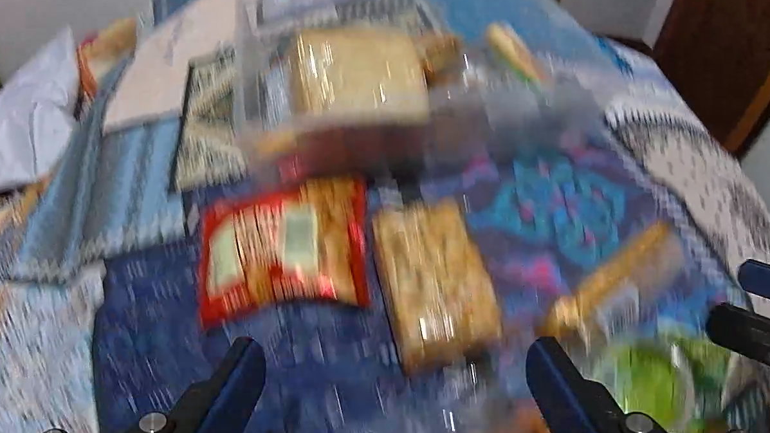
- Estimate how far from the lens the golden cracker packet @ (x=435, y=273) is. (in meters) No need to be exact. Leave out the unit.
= 0.18
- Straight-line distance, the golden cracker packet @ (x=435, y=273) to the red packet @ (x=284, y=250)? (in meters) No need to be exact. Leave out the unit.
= 0.07
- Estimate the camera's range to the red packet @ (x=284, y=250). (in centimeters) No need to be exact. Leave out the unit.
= 19
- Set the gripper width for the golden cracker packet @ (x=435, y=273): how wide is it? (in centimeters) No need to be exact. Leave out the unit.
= 5
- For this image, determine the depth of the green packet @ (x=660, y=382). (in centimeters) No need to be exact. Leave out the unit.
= 13
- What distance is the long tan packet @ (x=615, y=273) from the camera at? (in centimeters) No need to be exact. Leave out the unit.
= 18
